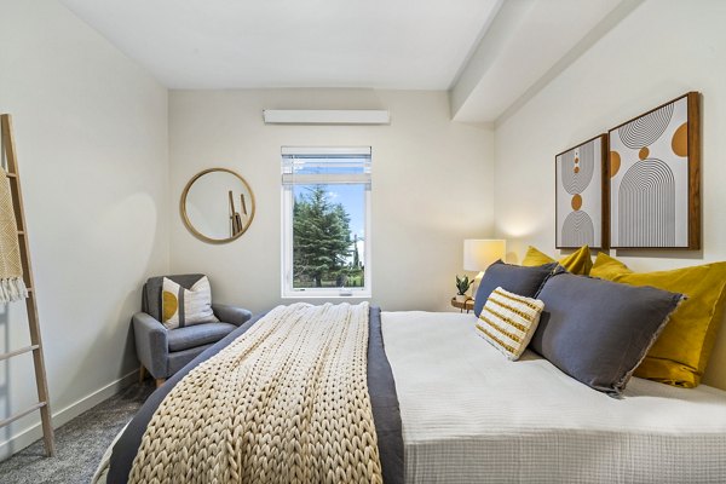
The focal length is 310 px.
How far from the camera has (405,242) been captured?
3.24 m

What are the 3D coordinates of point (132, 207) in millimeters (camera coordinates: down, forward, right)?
(-293, 2635, -1958)

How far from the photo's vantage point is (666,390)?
108cm

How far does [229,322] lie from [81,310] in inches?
40.2

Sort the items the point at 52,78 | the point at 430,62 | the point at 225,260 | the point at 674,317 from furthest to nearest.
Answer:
the point at 225,260
the point at 430,62
the point at 52,78
the point at 674,317

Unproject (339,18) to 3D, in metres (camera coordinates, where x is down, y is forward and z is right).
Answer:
(-1.54, 2.15, -0.16)

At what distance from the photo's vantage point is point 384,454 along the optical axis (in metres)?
0.84

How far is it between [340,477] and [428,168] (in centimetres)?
287

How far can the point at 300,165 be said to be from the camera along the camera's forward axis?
10.7 ft

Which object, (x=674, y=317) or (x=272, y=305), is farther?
(x=272, y=305)

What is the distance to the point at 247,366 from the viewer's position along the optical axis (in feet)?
3.90

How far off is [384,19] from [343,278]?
2.34 m

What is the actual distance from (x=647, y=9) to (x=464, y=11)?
1.00 m

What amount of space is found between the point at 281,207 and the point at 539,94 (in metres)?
2.47

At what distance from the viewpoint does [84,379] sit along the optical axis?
2.18 meters

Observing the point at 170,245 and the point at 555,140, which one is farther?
the point at 170,245

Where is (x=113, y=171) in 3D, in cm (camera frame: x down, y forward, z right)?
(-55, 243, -196)

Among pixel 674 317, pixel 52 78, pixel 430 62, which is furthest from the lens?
pixel 430 62

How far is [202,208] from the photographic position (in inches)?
124

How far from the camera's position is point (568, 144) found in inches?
82.0

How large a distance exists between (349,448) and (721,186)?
65.4 inches

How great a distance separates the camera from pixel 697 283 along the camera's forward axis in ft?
3.70
